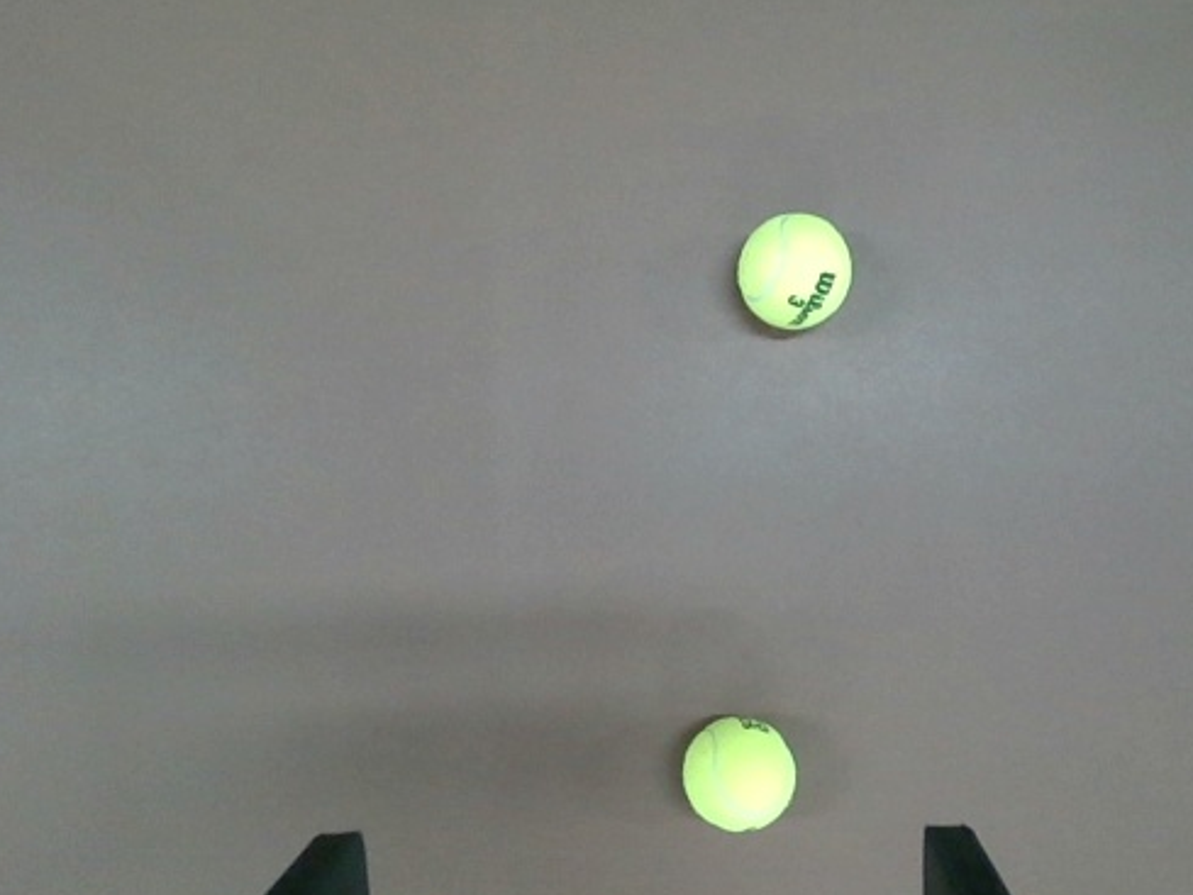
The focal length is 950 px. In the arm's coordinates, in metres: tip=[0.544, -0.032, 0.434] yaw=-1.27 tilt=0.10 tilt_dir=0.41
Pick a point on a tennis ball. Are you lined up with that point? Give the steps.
Tennis ball: at (796, 267)
Going straight down, the gripper lands at: (693, 582)
Gap right in the picture ≈ 0.063 m
Gap up in the picture ≈ 0.187 m
Picture right, in the arm's axes = (cos(yaw), sin(yaw)) = (cos(-1.27), sin(-1.27)) = (0.296, -0.955)
Picture up, in the arm's axes = (-sin(yaw), cos(yaw)) = (0.955, 0.296)
Move = gap right × picture right + gap up × picture up = 0.063 × (0.296, -0.955) + 0.187 × (0.955, 0.296) = (0.197, -0.005) m
Goal = tip + move = (0.544, -0.032) + (0.197, -0.005) = (0.741, -0.037) m
Distance to move = √(0.197² + (-0.005)²) = 0.197 m
Lined up (within 0.02 m)? 0.197 ≥ 0.02, so no
